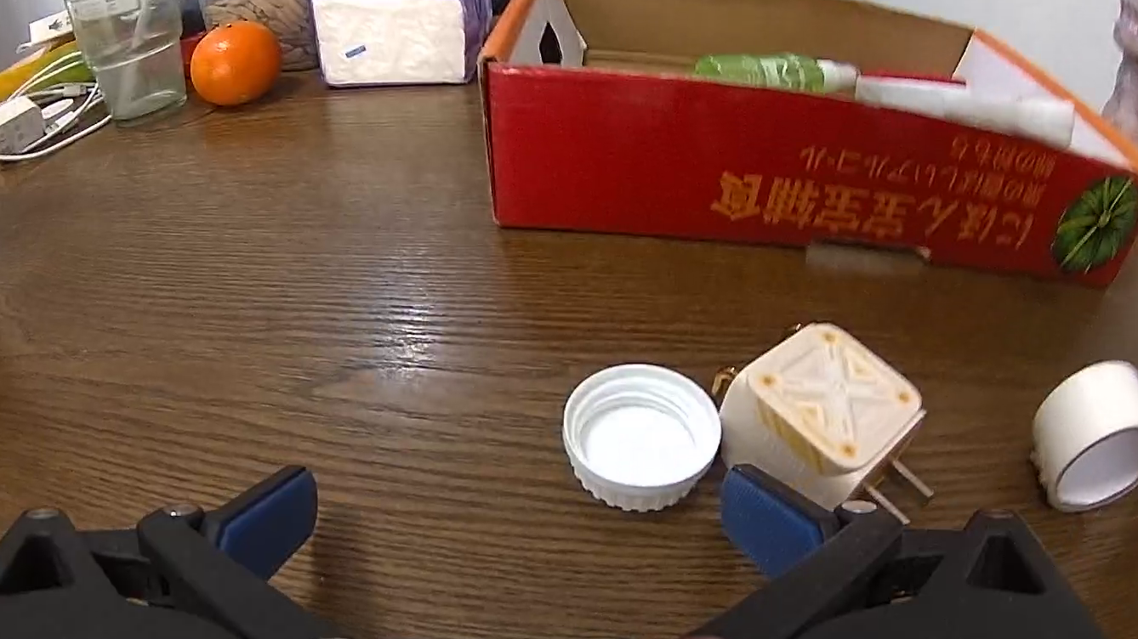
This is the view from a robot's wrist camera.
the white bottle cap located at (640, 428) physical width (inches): 1.6
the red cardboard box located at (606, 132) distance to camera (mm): 218
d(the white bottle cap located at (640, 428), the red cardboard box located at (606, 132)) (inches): 4.2
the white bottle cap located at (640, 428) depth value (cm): 16.6
